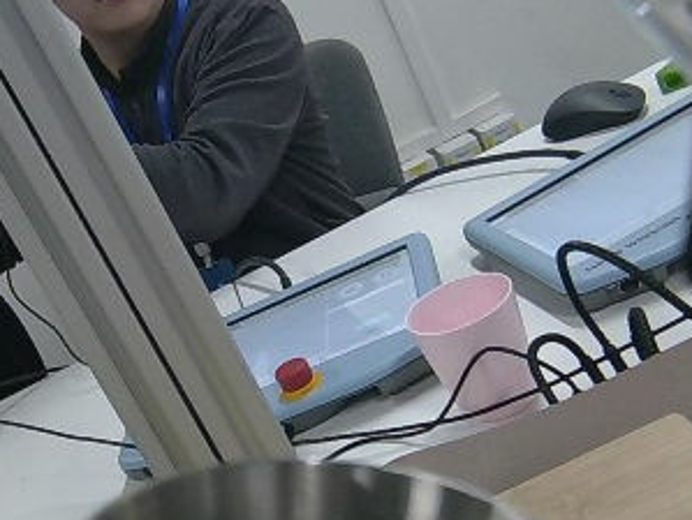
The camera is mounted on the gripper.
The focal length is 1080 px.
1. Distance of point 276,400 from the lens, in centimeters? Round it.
Point 276,400 sits about 84 cm away.
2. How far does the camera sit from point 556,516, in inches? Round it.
It's 18 in away.
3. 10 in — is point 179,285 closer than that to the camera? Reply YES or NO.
NO
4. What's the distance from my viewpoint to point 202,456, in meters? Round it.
Estimated at 0.49 m.
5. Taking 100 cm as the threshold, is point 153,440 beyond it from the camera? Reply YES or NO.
NO
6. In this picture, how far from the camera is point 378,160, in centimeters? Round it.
I'd say 161 cm.
